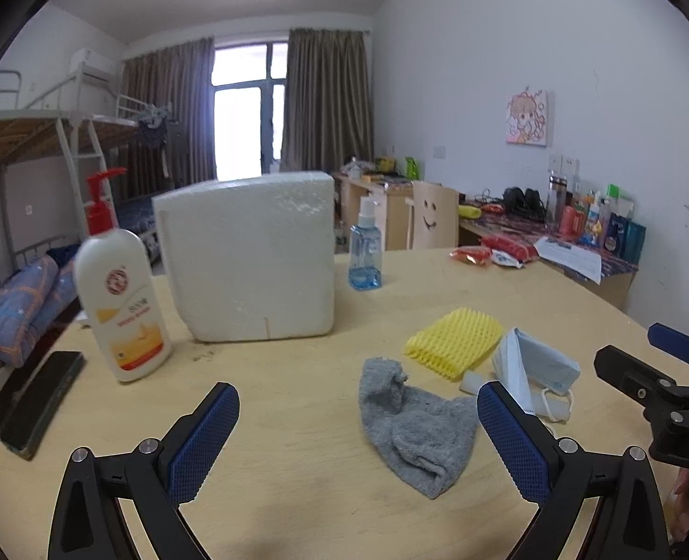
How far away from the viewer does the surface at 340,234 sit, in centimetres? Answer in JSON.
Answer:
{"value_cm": 272.1}
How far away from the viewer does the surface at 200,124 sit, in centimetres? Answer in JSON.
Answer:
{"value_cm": 280.2}
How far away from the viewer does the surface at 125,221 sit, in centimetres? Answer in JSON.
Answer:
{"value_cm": 228.8}
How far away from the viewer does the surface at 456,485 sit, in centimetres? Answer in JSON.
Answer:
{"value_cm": 13.9}
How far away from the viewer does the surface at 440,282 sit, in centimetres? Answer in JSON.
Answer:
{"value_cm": 42.9}
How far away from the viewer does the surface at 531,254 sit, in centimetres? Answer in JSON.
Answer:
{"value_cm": 52.3}
